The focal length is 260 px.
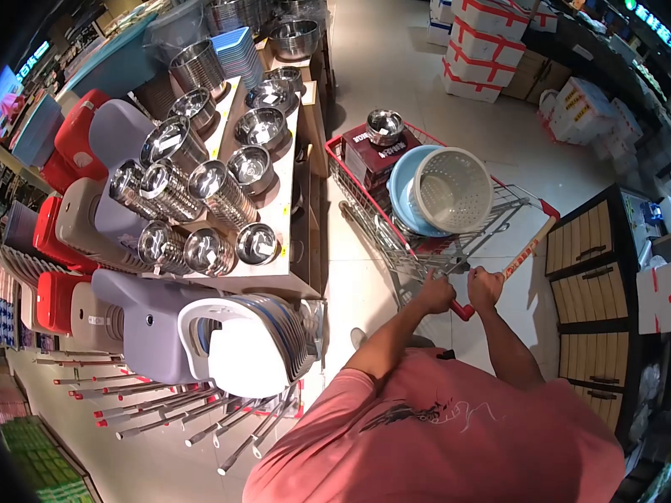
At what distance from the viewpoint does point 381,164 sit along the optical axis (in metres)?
0.888

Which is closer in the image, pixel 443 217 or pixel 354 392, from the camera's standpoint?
pixel 354 392

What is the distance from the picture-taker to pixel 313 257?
142.1 centimetres

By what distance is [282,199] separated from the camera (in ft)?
2.686

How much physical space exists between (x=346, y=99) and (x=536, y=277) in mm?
2097

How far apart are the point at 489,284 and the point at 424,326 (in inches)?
37.51

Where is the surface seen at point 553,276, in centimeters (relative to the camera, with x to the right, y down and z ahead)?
(153.0, 17.1, 131.9)

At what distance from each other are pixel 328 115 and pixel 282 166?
1.234 metres

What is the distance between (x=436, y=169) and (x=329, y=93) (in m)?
1.468

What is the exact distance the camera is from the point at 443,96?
189.3 cm

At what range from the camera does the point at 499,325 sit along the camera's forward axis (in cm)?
46.4

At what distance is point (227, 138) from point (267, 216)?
13.00 inches

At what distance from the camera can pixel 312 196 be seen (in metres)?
1.536

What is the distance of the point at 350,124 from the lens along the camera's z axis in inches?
76.33

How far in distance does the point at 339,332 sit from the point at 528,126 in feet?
8.410

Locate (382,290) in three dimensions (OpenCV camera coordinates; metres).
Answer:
(0.271, 0.230, 1.471)

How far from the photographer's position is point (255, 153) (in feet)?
2.377

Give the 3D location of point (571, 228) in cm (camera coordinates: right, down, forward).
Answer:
(154.5, -16.6, 115.0)

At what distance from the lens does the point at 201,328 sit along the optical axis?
76.4 centimetres
